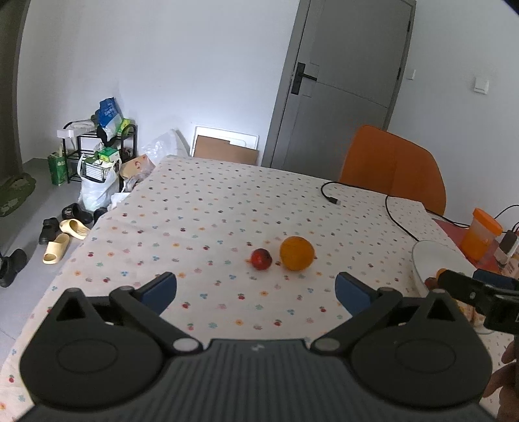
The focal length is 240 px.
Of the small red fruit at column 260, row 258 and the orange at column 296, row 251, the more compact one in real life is the small red fruit.
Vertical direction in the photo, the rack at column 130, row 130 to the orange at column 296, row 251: down.
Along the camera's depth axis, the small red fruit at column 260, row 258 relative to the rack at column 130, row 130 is closer.
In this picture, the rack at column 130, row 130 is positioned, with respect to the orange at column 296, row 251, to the left.
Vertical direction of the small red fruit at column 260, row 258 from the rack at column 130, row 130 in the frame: down
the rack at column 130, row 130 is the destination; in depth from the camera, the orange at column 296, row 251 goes farther
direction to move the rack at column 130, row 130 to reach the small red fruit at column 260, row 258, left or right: right
